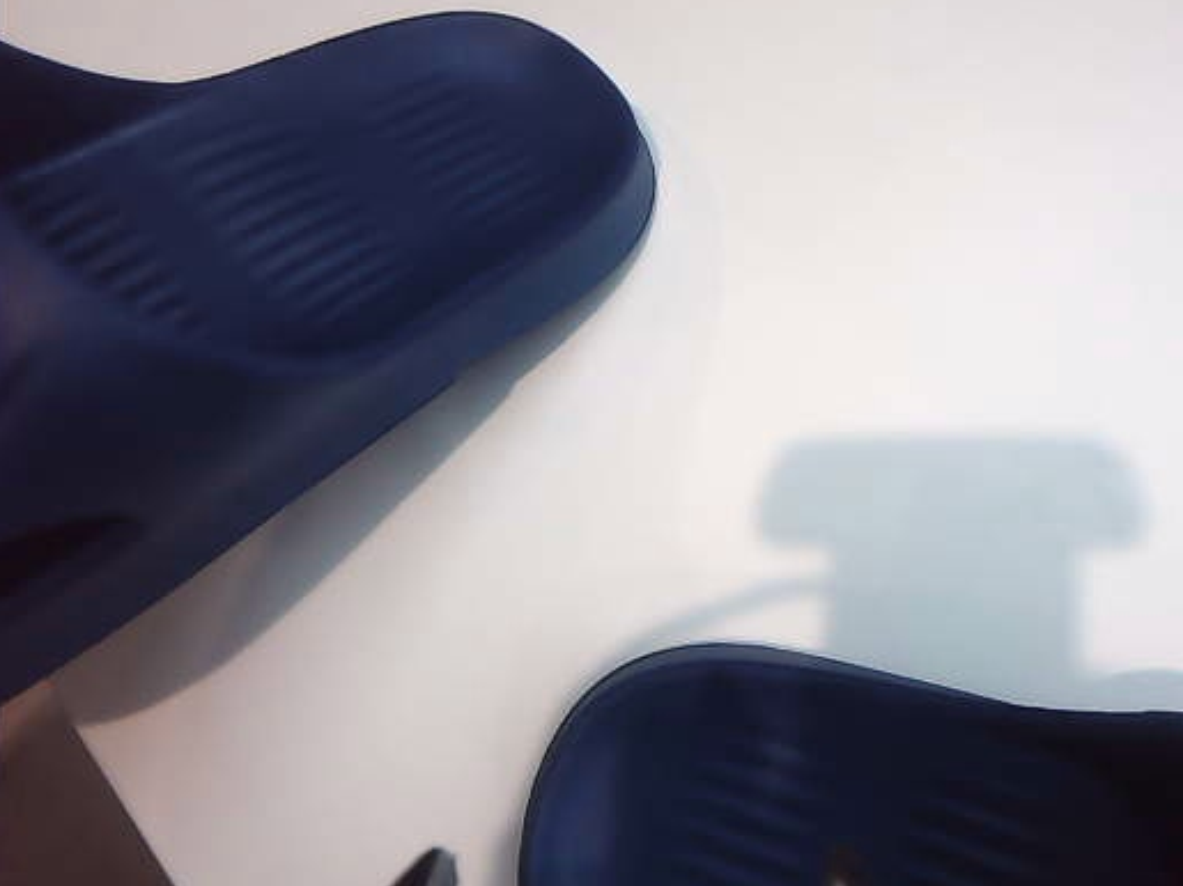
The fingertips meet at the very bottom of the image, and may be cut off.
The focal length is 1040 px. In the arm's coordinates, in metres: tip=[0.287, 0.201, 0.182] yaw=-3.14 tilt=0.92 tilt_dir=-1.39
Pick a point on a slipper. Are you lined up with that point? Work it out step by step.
Slipper: at (354, 244)
Spot straight below the gripper: (837, 859)
Offset right in the image: about -0.103 m
Offset up in the image: about 0.128 m
Image right, in the arm's axes = (cos(yaw), sin(yaw)) = (cos(-3.14), sin(-3.14)) = (-1.000, -0.002)
Image up, in the arm's axes = (-sin(yaw), cos(yaw)) = (0.002, -1.000)
Move = offset right * image right + offset up * image up = -0.103 * (-1.000, -0.002) + 0.128 * (0.002, -1.000) = (0.103, -0.128) m
Goal = tip + move = (0.287, 0.201) + (0.103, -0.128) = (0.390, 0.073) m
Length of the move = sqrt(0.103^2 + (-0.128)^2) = 0.164 m
Lined up (within 0.02 m)? 0.164 >= 0.02, so no
